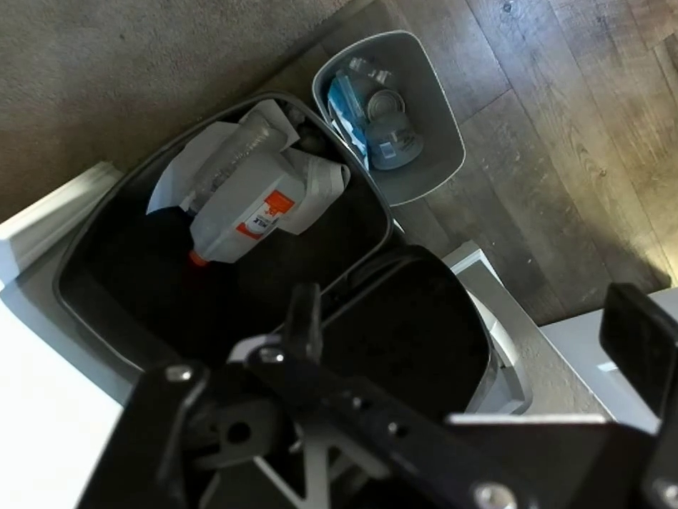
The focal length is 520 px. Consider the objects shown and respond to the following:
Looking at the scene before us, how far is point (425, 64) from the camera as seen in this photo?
2.931 ft

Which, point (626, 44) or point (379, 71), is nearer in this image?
point (379, 71)

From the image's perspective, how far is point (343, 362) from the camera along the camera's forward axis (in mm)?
637

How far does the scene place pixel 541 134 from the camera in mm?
1243

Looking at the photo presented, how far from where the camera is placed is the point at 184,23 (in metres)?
1.080

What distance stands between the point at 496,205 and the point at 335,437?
1284 mm

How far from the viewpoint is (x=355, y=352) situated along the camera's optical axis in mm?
636

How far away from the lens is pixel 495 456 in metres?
0.086

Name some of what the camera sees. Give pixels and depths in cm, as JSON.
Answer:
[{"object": "milk jug", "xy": [251, 205], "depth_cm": 94.0}]

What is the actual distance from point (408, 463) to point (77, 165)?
1.246m

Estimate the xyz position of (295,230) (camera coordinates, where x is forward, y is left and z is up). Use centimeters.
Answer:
(93.7, 7.6, 4.3)

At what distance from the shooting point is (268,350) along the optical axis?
0.381ft

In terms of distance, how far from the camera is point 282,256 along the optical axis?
2.985 ft

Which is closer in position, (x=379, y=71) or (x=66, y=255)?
(x=66, y=255)

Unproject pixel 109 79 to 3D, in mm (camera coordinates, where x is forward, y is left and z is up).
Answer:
(1104, 467, 359)

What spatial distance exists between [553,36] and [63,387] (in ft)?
3.821

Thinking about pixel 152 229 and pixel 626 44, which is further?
pixel 626 44

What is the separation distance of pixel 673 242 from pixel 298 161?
107.2 cm
